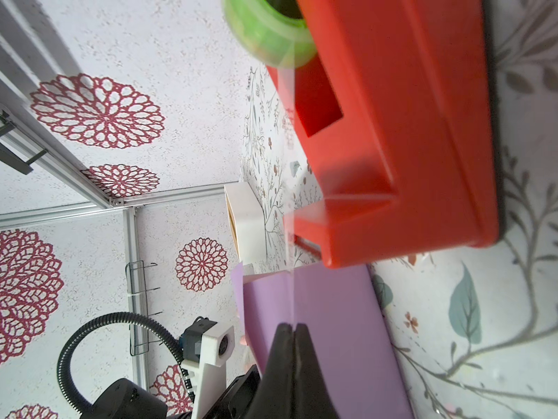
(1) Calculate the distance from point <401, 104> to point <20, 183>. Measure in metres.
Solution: 0.889 metres
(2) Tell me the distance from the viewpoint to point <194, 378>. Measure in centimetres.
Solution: 25.8 centimetres
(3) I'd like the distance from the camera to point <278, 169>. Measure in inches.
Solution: 13.1 inches
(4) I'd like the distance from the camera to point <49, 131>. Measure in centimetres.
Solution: 49.5 centimetres
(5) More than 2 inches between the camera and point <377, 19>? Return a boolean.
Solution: True
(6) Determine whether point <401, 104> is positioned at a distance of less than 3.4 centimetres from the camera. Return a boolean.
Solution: False
